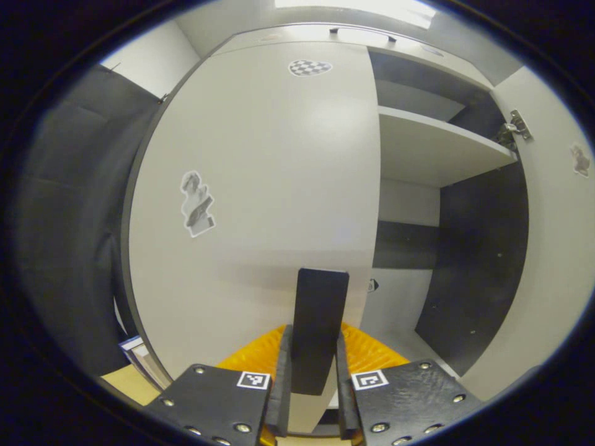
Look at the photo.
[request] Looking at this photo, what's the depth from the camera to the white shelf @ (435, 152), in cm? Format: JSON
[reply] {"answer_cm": 26.0}
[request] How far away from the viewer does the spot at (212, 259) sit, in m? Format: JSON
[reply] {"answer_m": 0.179}
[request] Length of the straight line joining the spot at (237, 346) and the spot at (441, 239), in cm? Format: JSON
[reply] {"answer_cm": 50.1}
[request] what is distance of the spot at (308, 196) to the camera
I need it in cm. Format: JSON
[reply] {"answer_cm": 17.0}
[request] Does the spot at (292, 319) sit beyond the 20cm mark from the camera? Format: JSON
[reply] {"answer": false}
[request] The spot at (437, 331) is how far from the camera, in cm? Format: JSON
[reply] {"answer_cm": 31.9}
